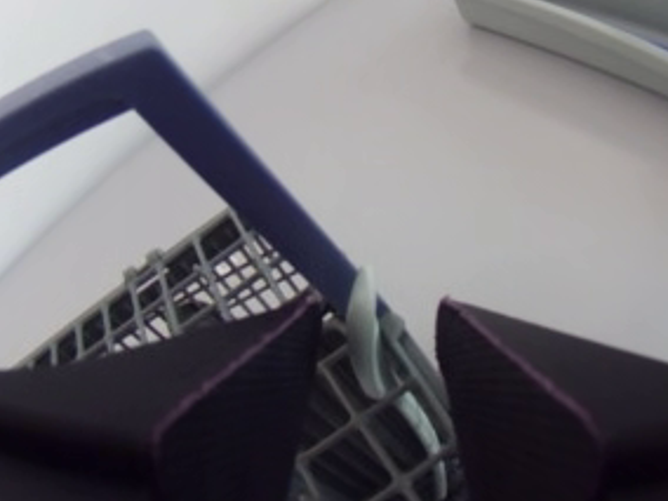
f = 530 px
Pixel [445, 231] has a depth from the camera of 12.0in.
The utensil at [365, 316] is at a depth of 4.6in.
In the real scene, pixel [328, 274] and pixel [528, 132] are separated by 10.0in, point to point.
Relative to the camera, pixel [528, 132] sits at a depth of 12.8in.
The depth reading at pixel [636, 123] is 11.3in.
